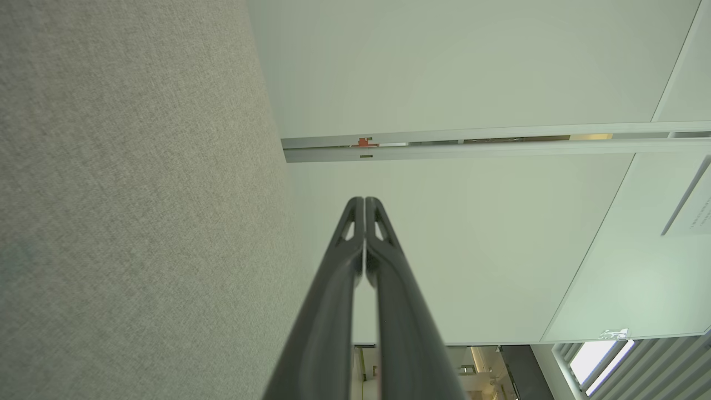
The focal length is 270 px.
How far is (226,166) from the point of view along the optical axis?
25.4cm

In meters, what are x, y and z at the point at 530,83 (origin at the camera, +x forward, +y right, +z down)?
(0.621, 0.409, -0.248)

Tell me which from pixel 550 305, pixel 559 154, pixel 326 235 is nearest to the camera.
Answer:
pixel 559 154

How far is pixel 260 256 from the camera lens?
0.316 metres

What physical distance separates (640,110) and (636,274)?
24.91 inches

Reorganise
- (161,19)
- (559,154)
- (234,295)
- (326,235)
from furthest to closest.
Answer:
(326,235) → (559,154) → (234,295) → (161,19)

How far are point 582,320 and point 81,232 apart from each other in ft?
4.935

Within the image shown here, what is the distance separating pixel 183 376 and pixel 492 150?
76.3cm

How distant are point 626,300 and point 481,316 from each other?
536 millimetres

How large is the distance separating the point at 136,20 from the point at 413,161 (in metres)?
0.664

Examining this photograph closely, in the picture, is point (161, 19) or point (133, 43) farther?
point (161, 19)

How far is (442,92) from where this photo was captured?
0.647 meters

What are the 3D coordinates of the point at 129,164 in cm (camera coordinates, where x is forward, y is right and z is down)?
(15.6, -13.5, -1.5)

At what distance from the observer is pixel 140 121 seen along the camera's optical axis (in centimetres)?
16.5

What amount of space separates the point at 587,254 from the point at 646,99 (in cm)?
51.8

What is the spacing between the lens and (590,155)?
0.702 m

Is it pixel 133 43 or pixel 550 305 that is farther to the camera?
pixel 550 305

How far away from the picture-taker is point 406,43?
599 millimetres

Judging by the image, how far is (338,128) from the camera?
716mm

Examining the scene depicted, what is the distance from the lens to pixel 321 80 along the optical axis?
65.4 cm

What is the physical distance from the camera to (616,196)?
76.3 cm

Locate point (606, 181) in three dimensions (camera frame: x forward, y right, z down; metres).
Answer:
(0.738, 0.711, -0.022)
